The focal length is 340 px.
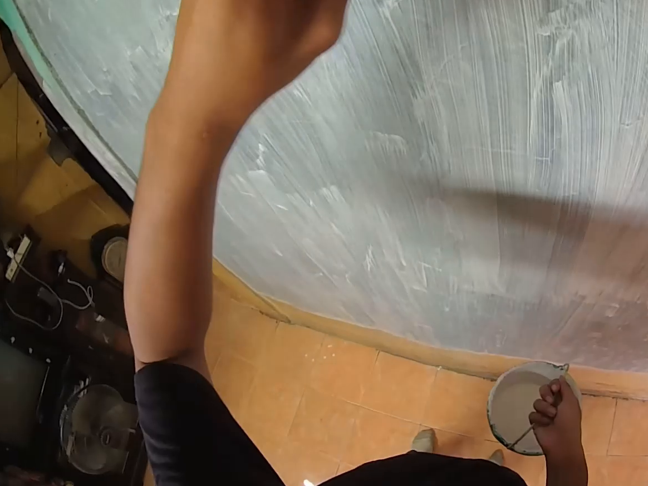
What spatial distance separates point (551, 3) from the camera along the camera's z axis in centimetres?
17.9

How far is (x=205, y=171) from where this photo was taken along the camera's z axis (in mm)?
165

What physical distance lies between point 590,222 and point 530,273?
18.8 cm

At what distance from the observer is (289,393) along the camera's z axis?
163.1 cm

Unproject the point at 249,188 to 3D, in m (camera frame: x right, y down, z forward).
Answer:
(-0.155, -0.109, 0.689)

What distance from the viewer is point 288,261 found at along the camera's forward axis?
962 millimetres

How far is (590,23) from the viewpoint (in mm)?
171

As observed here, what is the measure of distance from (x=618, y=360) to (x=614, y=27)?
97.9cm

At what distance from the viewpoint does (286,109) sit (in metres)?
0.45

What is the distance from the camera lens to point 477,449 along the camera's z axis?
1.12 meters

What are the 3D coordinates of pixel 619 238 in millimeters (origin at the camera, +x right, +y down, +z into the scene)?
(410, -2, 348)

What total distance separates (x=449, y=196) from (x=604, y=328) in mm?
542

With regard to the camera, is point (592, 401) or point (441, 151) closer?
point (441, 151)

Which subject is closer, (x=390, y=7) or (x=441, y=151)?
(x=390, y=7)

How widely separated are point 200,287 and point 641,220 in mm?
512

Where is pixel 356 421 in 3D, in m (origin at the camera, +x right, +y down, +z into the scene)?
(0.116, 0.835, 1.445)

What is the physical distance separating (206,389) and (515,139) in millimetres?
400

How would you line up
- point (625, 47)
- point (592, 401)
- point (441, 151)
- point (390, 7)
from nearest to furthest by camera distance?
point (625, 47), point (390, 7), point (441, 151), point (592, 401)

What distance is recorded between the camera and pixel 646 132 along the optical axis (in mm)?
214

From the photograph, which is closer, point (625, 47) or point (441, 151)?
point (625, 47)

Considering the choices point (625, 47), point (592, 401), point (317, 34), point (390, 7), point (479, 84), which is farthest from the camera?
point (592, 401)

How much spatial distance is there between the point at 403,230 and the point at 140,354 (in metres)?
0.46

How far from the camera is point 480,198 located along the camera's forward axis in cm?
42.6
